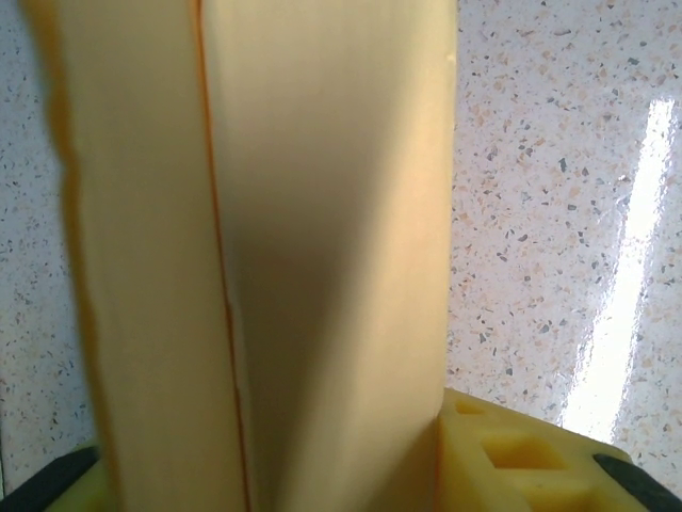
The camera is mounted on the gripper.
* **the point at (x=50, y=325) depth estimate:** 0.213 m
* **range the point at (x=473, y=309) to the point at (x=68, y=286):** 0.199 m
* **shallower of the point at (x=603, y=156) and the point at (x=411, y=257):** the point at (x=411, y=257)
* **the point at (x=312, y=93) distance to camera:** 0.062 m
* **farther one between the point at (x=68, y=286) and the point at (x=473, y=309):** the point at (x=68, y=286)
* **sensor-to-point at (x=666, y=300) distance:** 0.164 m
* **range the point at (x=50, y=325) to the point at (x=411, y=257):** 0.220 m
